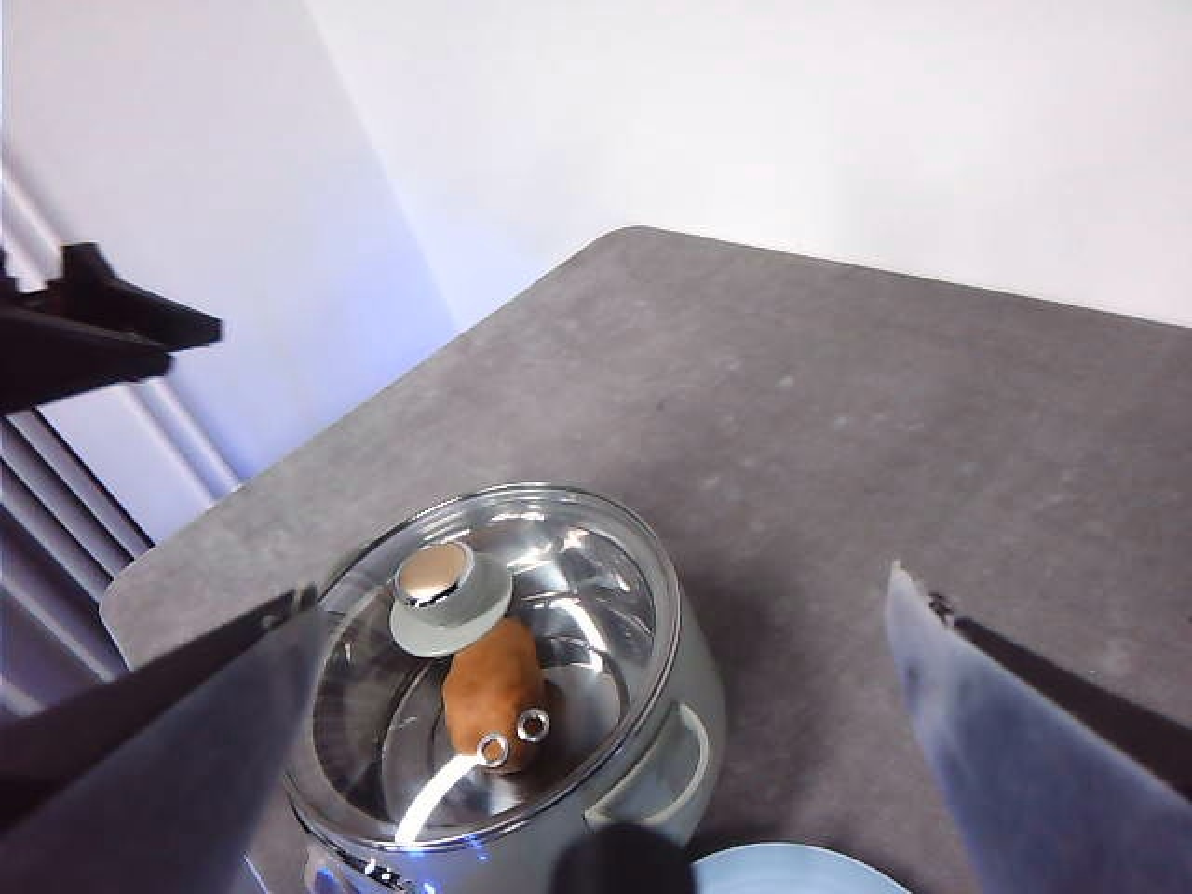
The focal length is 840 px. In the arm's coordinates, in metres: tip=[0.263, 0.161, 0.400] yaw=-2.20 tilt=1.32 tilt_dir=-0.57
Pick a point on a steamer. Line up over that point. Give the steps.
Steamer: at (643, 747)
Spot straight below the gripper: below the picture
Gap right in the picture ≈ -0.035 m
Gap up in the picture ≈ 0.152 m
Picture right, in the arm's axes = (cos(yaw), sin(yaw)) = (cos(-2.20), sin(-2.20)) = (-0.589, -0.808)
Picture up, in the arm's axes = (-sin(yaw), cos(yaw)) = (0.808, -0.589)
Move = gap right * picture right + gap up * picture up = -0.035 * (-0.589, -0.808) + 0.152 * (0.808, -0.589) = (0.143, -0.061) m
New position = tip + move = (0.263, 0.161) + (0.143, -0.061) = (0.406, 0.100) m
Length of the move = sqrt(0.143^2 + (-0.061)^2) = 0.155 m
Already lined up (within 0.02 m)? 0.155 >= 0.02, so no
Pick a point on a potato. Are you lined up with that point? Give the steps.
Potato: at (494, 684)
Spot straight below the gripper: below the picture
Gap right in the picture ≈ -0.125 m
Gap up in the picture ≈ 0.217 m
Picture right, in the arm's axes = (cos(yaw), sin(yaw)) = (cos(-2.20), sin(-2.20)) = (-0.589, -0.808)
Picture up, in the arm's axes = (-sin(yaw), cos(yaw)) = (0.808, -0.589)
Move = gap right * picture right + gap up * picture up = -0.125 * (-0.589, -0.808) + 0.217 * (0.808, -0.589) = (0.249, -0.027) m
New position = tip + move = (0.263, 0.161) + (0.249, -0.027) = (0.512, 0.134) m
Length of the move = sqrt(0.249^2 + (-0.027)^2) = 0.250 m
Lined up (within 0.02 m)? 0.250 >= 0.02, so no
